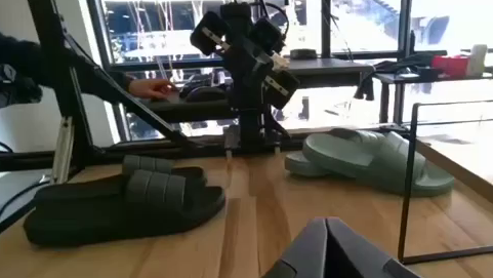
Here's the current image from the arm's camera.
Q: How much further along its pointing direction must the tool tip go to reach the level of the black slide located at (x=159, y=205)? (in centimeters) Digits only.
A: 30.3
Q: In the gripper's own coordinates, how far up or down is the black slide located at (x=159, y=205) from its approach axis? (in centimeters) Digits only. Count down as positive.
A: 13.8
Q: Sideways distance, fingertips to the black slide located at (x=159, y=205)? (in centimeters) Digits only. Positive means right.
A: -19.3
